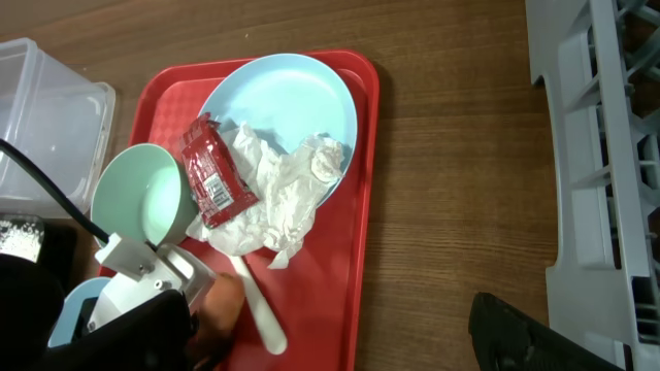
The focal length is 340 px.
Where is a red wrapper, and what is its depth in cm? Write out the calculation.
Pixel: (225, 196)
Edges: (189, 181), (231, 159)
Span in the image = √((231 − 189)² + (181 − 159)²) = 47 px
Actual span ≈ 4.6 cm
Distance from the camera = focal length × actual span / span in the image = 340 × 4.6 / 47 = 33.3 cm
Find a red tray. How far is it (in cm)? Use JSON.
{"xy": [312, 290], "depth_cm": 30.2}
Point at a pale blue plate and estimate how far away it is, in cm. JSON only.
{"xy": [285, 94], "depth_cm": 35.7}
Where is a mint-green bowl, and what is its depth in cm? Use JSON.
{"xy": [142, 204], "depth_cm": 38.5}
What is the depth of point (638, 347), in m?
0.148
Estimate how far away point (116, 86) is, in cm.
46.1
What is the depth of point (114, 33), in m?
0.490
